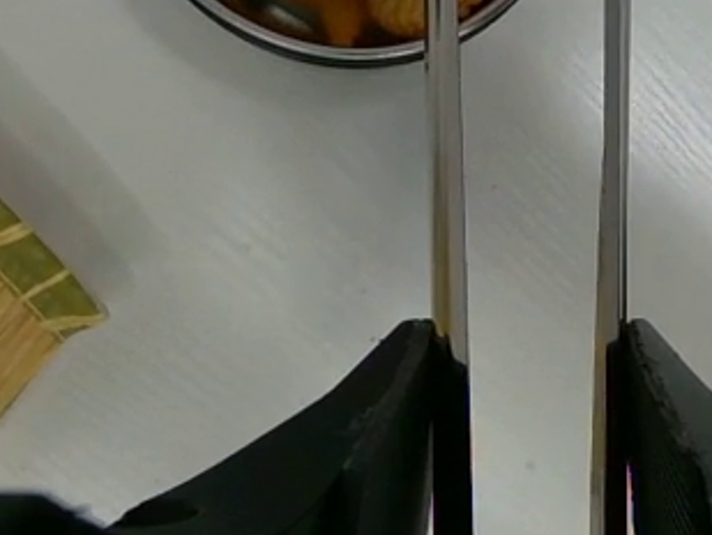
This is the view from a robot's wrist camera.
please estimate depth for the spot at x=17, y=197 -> About 293 millimeters
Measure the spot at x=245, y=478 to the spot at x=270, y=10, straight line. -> About 192 millimeters
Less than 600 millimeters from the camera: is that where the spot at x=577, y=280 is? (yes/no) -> Yes
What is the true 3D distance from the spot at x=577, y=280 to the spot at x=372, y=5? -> About 117 millimeters
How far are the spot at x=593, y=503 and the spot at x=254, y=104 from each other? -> About 175 millimeters
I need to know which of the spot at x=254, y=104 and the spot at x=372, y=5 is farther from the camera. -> The spot at x=254, y=104
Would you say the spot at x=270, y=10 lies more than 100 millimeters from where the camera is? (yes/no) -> Yes
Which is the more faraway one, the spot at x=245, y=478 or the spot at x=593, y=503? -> The spot at x=593, y=503
